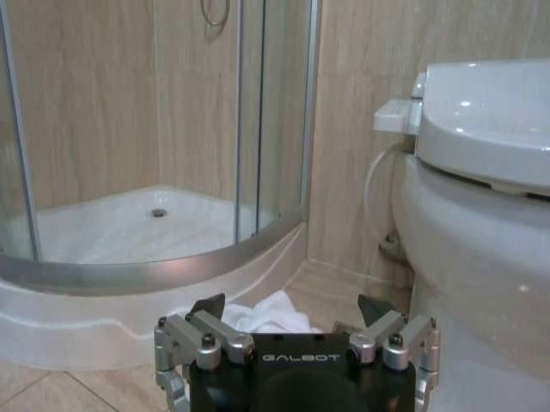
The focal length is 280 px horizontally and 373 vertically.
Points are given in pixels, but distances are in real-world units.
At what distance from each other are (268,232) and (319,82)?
51.1 centimetres

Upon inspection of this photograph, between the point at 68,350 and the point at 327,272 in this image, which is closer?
the point at 68,350

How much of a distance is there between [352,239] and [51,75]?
4.145 feet

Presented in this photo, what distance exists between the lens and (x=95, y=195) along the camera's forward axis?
124.3 centimetres

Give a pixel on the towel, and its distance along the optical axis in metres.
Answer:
(268, 315), 0.552 metres

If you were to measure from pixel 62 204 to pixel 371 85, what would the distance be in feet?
4.188

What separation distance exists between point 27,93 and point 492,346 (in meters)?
1.400

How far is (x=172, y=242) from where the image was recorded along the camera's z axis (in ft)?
3.429

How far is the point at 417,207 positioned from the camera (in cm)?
49.4

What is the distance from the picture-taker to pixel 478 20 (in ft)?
2.880

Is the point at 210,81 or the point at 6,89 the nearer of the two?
the point at 6,89

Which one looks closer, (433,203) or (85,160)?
(433,203)

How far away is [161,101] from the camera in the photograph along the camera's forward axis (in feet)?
4.728

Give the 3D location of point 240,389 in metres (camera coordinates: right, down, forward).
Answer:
(-0.016, 0.056, 0.115)

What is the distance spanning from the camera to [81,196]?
1.186 meters

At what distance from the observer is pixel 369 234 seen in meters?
1.114

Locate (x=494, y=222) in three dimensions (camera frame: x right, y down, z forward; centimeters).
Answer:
(28.1, 1.2, 36.1)

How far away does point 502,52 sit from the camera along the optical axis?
2.803 feet
